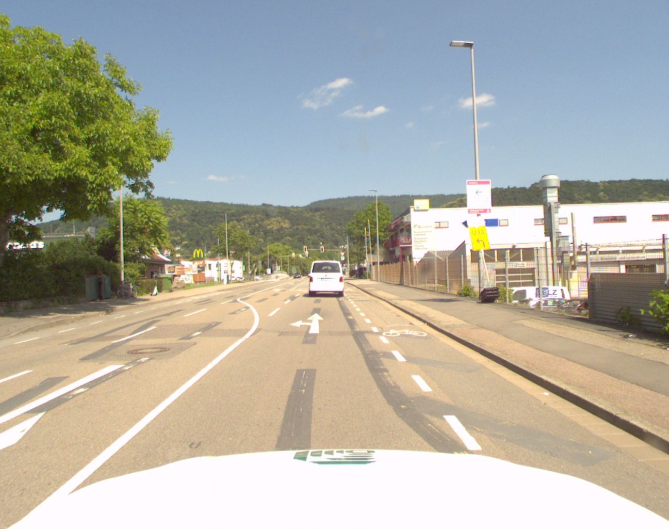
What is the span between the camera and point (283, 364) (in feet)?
27.3

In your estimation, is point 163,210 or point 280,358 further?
point 163,210

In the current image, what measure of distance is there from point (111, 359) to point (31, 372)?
1.27 meters

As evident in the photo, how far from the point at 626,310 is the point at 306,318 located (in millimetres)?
9215

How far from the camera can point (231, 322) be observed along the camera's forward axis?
605 inches

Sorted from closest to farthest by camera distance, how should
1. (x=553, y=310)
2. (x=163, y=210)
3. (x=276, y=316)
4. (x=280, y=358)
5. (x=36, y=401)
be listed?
(x=36, y=401)
(x=280, y=358)
(x=553, y=310)
(x=276, y=316)
(x=163, y=210)

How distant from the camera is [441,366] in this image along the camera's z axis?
8123mm

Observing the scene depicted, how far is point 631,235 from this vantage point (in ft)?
212

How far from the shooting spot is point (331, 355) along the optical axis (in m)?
9.06

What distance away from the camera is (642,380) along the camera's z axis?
6.21 metres

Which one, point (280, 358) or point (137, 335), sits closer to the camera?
point (280, 358)

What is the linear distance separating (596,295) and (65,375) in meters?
10.3

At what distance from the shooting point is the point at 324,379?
23.9 feet

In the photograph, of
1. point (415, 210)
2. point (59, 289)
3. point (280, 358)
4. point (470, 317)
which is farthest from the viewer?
point (415, 210)

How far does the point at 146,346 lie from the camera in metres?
11.1

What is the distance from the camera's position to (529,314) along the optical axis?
13.3 meters

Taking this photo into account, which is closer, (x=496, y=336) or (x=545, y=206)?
(x=496, y=336)

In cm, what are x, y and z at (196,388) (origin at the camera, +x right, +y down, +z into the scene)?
(-183, 161, 659)

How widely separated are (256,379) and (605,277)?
7.55 m

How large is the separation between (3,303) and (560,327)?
19.2 metres

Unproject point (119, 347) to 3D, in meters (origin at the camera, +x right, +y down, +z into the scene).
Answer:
(-4.72, 1.80, 10.94)

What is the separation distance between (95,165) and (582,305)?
1608 centimetres

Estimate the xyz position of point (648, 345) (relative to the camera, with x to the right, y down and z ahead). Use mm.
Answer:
(5036, 1276, 8138)
